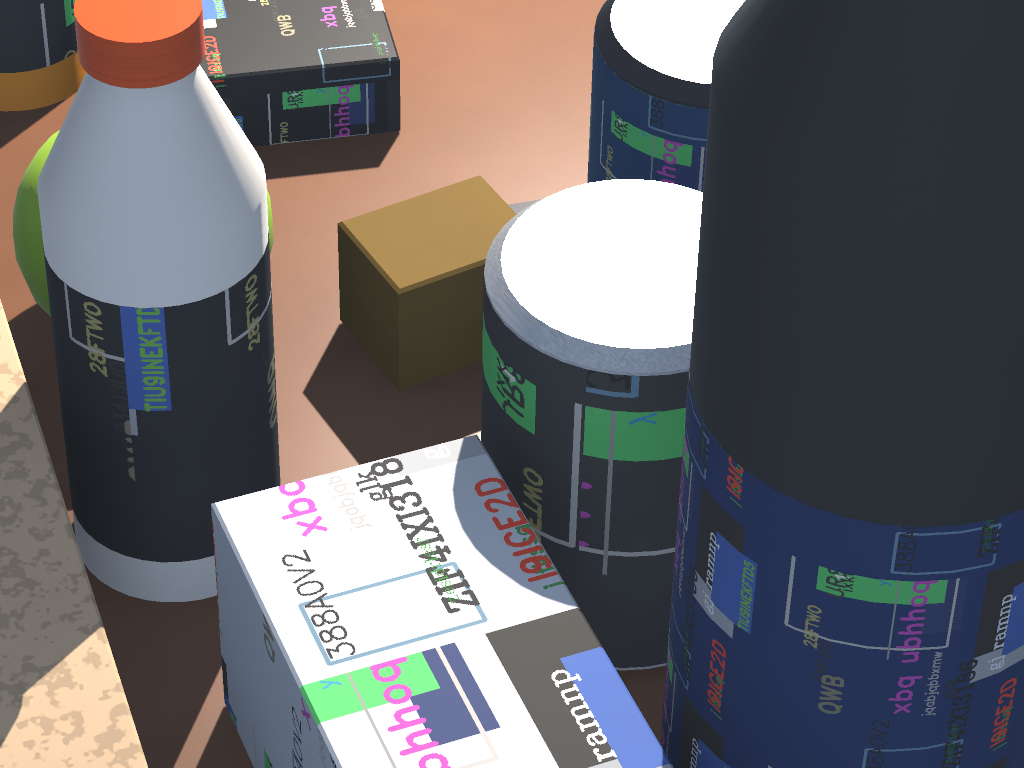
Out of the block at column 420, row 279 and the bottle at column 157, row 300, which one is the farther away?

The block.

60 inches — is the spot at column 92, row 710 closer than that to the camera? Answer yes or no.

Yes.

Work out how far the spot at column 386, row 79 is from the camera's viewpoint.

About 36.6 inches.

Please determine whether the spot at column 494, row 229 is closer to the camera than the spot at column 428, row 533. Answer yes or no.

No.

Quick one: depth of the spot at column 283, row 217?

About 35.8 inches.

